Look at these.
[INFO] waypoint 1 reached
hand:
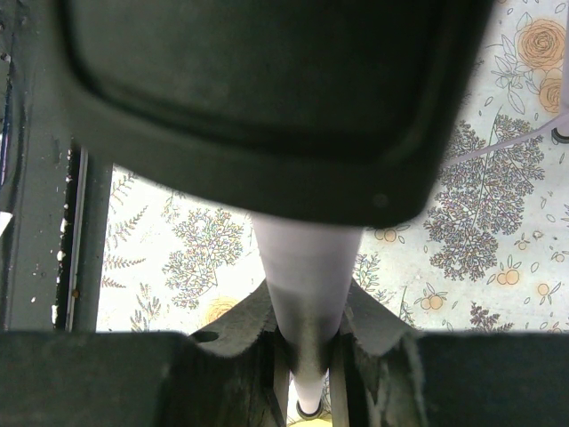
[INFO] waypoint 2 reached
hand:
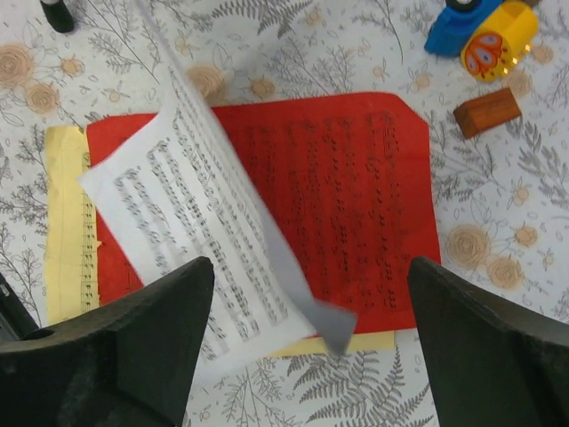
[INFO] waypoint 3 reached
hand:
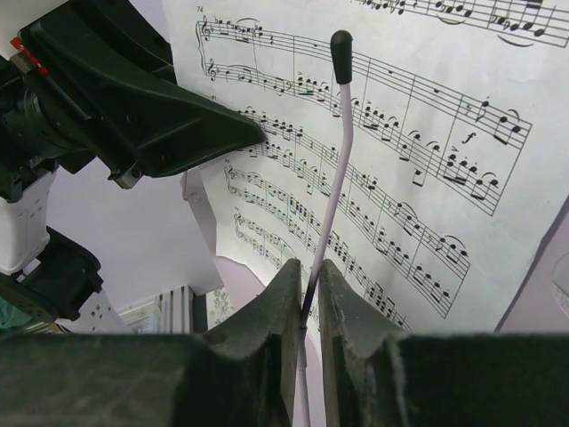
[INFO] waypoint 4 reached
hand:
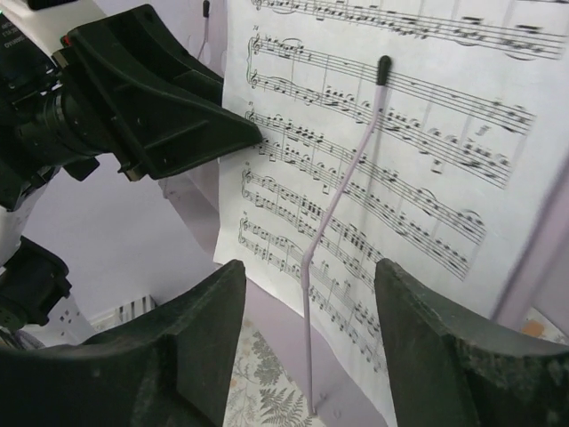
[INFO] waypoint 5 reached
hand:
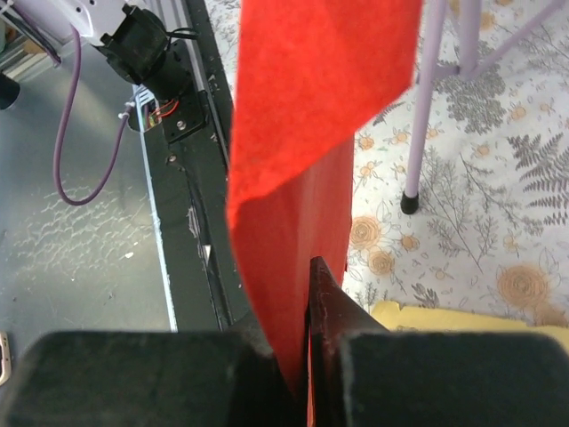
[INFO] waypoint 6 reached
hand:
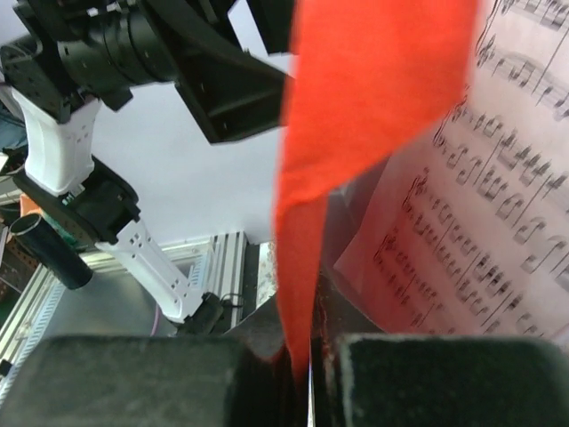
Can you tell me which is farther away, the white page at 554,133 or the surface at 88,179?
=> The surface at 88,179
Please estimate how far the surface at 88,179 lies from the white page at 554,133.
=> 0.531 metres
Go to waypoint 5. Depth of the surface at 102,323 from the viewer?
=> 0.547 metres
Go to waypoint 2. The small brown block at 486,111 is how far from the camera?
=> 0.324 metres
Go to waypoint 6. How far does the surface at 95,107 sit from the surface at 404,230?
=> 0.347 metres
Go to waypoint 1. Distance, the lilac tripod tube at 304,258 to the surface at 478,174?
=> 0.271 metres
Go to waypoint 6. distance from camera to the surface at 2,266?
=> 2.143 metres
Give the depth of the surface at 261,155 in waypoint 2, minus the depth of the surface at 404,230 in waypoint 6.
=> 0.142 metres
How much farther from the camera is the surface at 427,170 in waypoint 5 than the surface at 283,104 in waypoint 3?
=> 0.239 metres
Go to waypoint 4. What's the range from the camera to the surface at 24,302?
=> 0.508 metres
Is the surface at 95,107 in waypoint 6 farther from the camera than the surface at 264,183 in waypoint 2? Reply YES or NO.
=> YES
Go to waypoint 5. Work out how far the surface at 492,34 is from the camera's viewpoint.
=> 0.457 metres
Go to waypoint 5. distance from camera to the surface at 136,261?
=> 0.560 metres
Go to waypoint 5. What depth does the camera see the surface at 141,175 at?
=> 0.613 metres
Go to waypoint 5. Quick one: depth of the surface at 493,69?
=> 0.442 metres
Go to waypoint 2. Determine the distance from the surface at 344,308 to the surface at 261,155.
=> 0.153 metres
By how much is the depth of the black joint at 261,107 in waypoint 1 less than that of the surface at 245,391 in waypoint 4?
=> 0.711 metres
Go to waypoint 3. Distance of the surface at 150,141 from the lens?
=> 0.229 metres
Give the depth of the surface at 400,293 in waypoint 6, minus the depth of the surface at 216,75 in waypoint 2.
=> -0.148 metres
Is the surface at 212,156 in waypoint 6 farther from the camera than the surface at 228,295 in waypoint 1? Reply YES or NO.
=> YES
